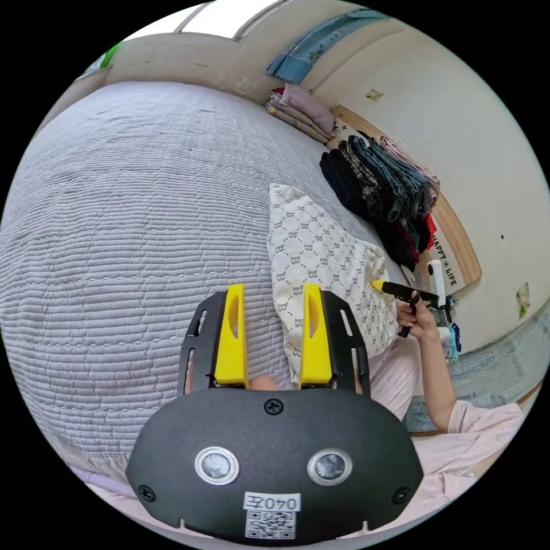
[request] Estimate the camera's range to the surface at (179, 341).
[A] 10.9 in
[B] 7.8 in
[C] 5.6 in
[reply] C
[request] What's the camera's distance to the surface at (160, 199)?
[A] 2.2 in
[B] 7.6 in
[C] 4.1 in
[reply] B
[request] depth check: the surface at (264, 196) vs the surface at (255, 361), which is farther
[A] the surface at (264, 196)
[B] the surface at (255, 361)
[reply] A
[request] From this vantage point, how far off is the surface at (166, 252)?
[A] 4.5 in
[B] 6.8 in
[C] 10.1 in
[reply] B
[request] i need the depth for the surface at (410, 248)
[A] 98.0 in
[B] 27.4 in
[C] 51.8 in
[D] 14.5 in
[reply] B
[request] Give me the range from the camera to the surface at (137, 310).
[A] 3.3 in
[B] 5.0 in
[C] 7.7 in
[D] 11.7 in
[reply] B
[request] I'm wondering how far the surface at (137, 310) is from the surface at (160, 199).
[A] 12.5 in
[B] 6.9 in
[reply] B
